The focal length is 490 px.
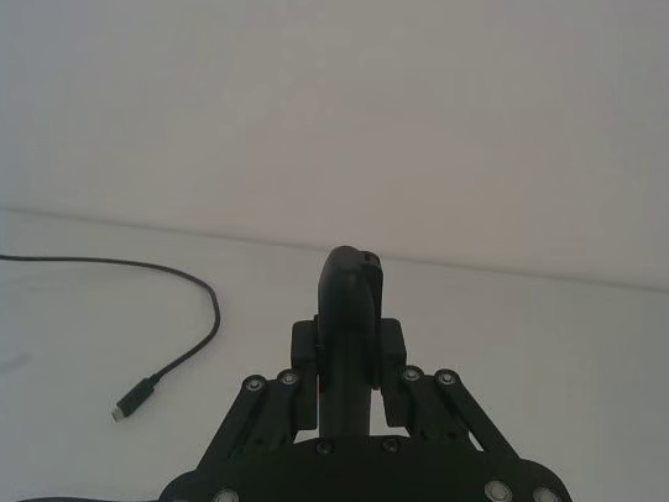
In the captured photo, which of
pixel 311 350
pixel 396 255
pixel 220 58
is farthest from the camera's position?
pixel 396 255

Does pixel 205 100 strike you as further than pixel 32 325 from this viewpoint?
Yes

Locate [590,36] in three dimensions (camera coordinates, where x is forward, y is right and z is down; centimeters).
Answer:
(41.4, 22.0, -18.4)

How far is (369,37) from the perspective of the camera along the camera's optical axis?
44.5cm

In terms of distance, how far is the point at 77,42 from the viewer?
1.638 ft

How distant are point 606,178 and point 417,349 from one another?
26.3 cm

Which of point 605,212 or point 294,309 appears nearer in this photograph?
point 294,309

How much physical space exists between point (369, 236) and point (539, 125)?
205mm

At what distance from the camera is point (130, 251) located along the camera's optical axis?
0.51 meters

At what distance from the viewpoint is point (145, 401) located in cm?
32.2

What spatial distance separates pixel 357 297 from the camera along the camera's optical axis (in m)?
0.16

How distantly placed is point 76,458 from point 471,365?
270 mm

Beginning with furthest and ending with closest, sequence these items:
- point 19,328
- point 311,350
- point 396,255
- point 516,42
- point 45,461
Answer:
point 396,255, point 516,42, point 19,328, point 45,461, point 311,350

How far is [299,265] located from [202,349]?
14.4cm

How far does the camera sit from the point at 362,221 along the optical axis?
538 mm

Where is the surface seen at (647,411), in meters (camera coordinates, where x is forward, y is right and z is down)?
(0.335, 0.215, 0.110)

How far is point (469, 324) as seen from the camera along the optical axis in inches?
15.92

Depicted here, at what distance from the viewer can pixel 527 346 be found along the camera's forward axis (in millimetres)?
384

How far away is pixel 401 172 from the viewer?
502mm

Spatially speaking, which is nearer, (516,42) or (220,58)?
(516,42)

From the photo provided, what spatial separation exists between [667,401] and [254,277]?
0.34m

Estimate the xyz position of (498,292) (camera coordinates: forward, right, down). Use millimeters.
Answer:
(445, 150, 38)

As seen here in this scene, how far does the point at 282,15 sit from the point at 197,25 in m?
0.09
